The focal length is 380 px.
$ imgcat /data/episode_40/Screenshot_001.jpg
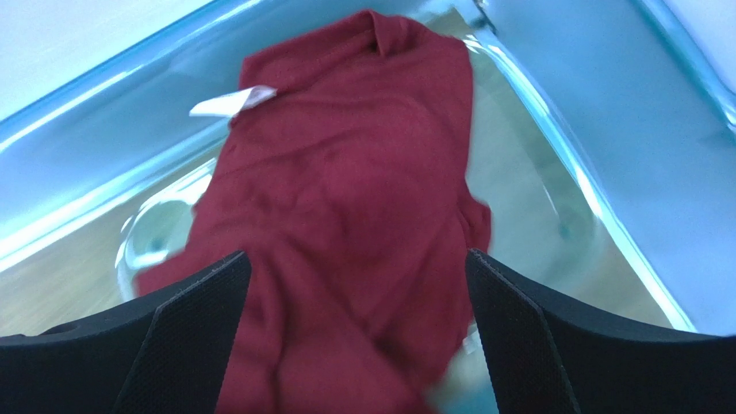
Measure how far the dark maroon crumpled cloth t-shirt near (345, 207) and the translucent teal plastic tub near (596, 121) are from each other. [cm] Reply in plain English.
Between the dark maroon crumpled cloth t-shirt near (345, 207) and the translucent teal plastic tub near (596, 121), the distance is 16.0 centimeters.
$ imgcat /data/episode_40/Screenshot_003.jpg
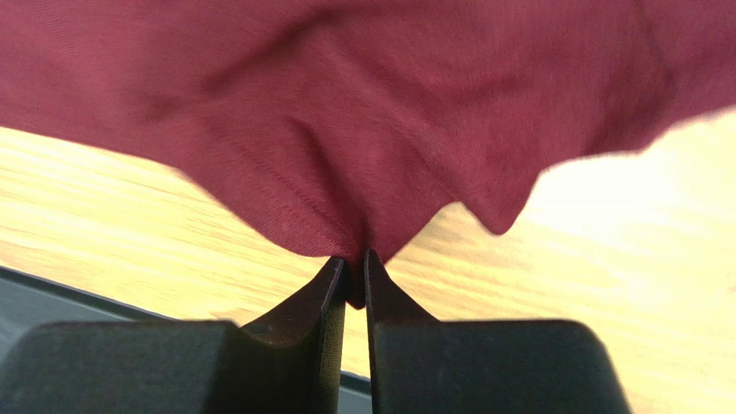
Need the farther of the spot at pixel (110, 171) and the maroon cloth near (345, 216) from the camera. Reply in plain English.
As for the spot at pixel (110, 171) and the maroon cloth near (345, 216), the farther away is the spot at pixel (110, 171).
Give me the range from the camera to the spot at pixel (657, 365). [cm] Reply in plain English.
The estimated depth of the spot at pixel (657, 365) from the camera is 18.6 centimeters.
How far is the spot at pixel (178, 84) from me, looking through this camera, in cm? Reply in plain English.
The z-distance from the camera to the spot at pixel (178, 84) is 15.7 centimeters.
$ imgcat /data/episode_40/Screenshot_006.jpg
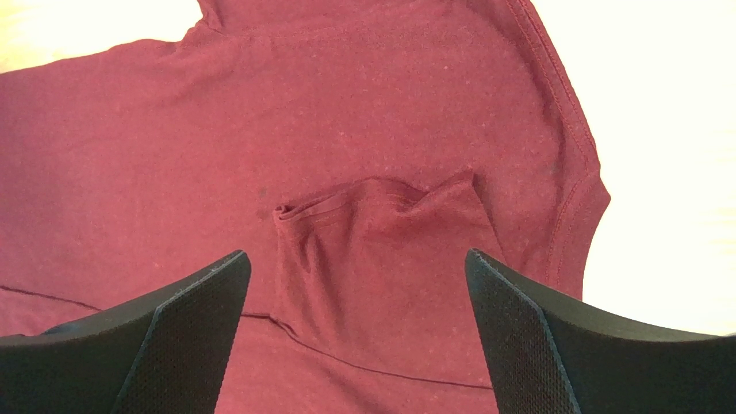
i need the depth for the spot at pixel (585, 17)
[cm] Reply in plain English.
The depth of the spot at pixel (585, 17) is 22.7 centimeters.
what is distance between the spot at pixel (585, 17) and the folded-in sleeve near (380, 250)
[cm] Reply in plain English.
The actual distance between the spot at pixel (585, 17) and the folded-in sleeve near (380, 250) is close to 20.3 centimeters.
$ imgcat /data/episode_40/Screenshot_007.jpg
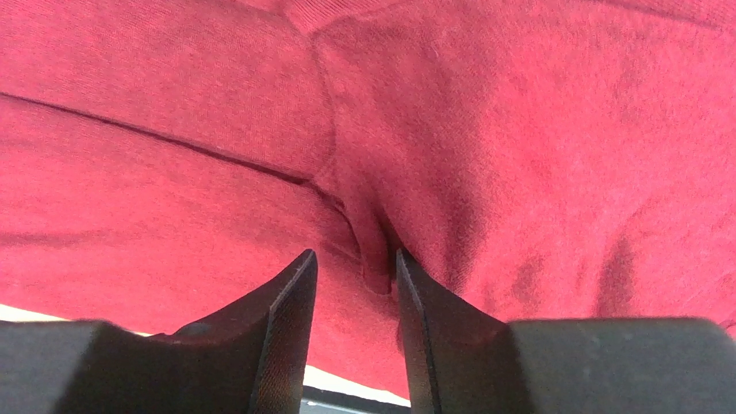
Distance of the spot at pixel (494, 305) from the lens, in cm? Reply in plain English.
The spot at pixel (494, 305) appears at a camera distance of 17.7 centimeters.
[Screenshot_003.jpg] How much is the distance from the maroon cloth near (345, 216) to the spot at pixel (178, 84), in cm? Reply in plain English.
Between the maroon cloth near (345, 216) and the spot at pixel (178, 84), the distance is 9.0 centimeters.
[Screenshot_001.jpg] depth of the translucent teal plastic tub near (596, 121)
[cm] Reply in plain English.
The scene depth at the translucent teal plastic tub near (596, 121) is 22.5 centimeters.
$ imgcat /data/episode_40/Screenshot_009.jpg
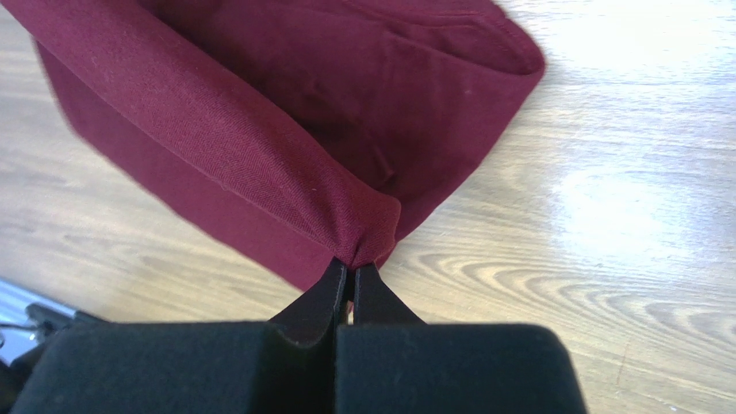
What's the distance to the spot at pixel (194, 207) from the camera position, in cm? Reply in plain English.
Relative to the camera, the spot at pixel (194, 207) sits at a depth of 32.3 centimeters.
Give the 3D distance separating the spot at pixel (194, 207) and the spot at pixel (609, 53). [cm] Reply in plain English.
The actual distance between the spot at pixel (194, 207) and the spot at pixel (609, 53) is close to 31.3 centimeters.
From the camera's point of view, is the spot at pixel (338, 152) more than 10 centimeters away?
Yep.
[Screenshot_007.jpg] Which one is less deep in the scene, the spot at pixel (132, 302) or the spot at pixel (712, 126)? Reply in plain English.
The spot at pixel (132, 302) and the spot at pixel (712, 126) differ in depth, and the closer of them is the spot at pixel (712, 126).
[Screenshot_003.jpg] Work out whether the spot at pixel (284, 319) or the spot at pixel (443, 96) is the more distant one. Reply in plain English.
Of the spot at pixel (284, 319) and the spot at pixel (443, 96), the more remote from the camera is the spot at pixel (443, 96).
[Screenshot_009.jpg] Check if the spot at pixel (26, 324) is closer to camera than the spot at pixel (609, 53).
Nope.
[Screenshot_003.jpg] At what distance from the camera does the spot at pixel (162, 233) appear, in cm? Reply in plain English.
The spot at pixel (162, 233) is at a depth of 20.3 centimeters.
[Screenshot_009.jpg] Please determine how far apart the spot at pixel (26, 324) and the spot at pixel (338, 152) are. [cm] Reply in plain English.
The real-world distance between the spot at pixel (26, 324) and the spot at pixel (338, 152) is approximately 56.4 centimeters.
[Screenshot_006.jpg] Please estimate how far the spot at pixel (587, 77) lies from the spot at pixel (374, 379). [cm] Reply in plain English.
The distance from the spot at pixel (587, 77) to the spot at pixel (374, 379) is 26.6 centimeters.
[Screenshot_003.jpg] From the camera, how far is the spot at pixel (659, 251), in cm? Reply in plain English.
The camera sees the spot at pixel (659, 251) at a depth of 15.7 centimeters.
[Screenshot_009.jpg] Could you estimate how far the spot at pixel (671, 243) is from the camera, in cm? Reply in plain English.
The distance between the camera and the spot at pixel (671, 243) comes out to 20.4 centimeters.
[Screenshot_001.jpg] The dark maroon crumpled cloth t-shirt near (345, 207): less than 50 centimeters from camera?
Yep.
